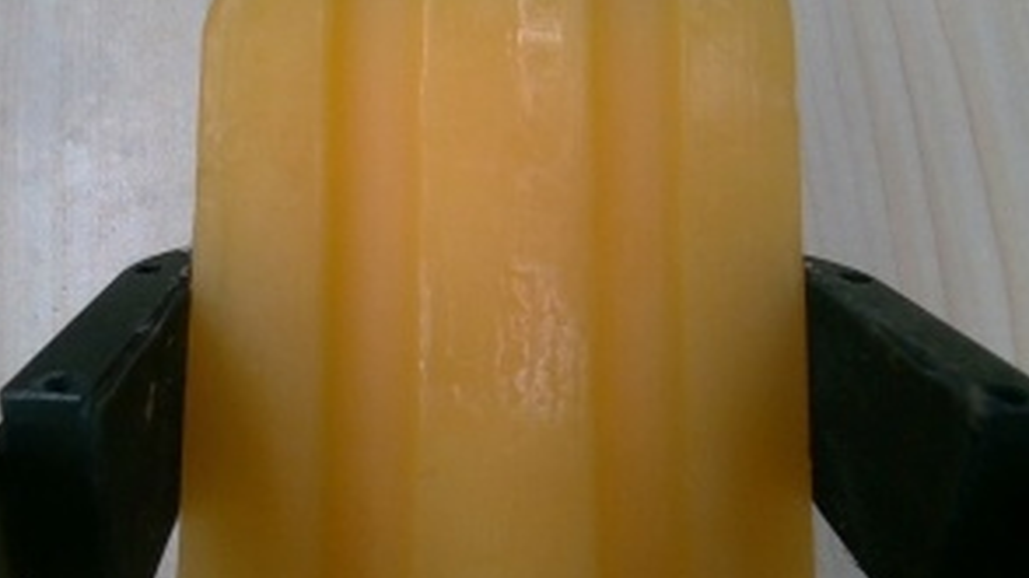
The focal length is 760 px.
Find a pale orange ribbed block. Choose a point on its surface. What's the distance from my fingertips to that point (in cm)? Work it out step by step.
Where the fingertips would meet: at (472, 278), depth: about 11.2 cm
Pale orange ribbed block: at (498, 464), depth: about 7.6 cm
Forward = object depth - fingertip depth = 7.6 - 11.2 = -3.6 cm
Right of the fingertips: about 0.0 cm
Down from the fingertips: about 1.6 cm
Distance = sqrt(forward^2 + right^2 + down^2) = sqrt((-3.6)^2 + 0.0^2 + 1.6^2) = 3.9 cm
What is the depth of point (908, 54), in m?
0.190
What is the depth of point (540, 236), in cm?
7.9
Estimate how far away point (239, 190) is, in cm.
8.2
